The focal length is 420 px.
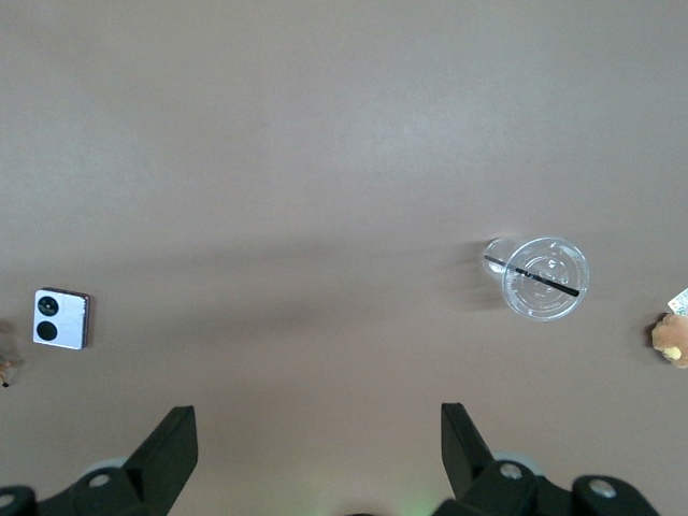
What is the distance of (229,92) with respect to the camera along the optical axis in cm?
57.2

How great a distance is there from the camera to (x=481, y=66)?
557 mm

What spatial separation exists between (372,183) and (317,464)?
0.459m

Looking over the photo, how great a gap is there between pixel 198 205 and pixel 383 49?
0.337m

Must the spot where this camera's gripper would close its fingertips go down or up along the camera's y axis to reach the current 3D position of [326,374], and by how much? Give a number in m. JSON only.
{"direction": "down", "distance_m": 0.119}

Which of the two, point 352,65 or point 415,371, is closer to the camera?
point 352,65

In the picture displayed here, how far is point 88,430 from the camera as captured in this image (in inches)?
26.53

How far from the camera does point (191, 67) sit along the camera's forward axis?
56.8cm

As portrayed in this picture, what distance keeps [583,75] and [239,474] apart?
79.1cm

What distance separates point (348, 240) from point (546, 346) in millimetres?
342

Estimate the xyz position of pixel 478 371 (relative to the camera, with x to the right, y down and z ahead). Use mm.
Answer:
(204, 172, 638)

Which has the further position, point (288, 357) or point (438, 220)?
point (288, 357)

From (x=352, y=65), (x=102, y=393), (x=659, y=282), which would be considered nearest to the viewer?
(x=352, y=65)

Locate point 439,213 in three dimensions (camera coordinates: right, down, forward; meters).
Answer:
(0.132, -0.066, 0.596)

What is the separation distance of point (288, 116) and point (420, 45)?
202 mm

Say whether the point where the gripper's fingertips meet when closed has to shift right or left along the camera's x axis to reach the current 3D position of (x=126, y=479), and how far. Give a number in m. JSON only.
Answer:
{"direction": "left", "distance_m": 0.045}

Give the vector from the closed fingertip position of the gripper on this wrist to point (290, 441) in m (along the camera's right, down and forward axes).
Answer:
(-0.079, 0.233, 0.504)

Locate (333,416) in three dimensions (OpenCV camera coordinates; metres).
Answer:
(-0.020, 0.249, 0.658)

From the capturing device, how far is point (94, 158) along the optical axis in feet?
1.948

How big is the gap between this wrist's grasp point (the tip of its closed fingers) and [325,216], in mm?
454

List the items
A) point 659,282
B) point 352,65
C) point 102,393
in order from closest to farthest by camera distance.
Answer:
point 352,65, point 659,282, point 102,393

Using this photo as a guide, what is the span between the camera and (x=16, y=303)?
2.086 feet

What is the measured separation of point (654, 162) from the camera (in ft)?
1.885

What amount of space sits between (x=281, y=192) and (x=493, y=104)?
12.56 inches

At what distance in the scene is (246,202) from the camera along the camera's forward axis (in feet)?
1.968

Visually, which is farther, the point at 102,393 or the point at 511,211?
the point at 102,393

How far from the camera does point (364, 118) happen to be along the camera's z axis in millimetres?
574
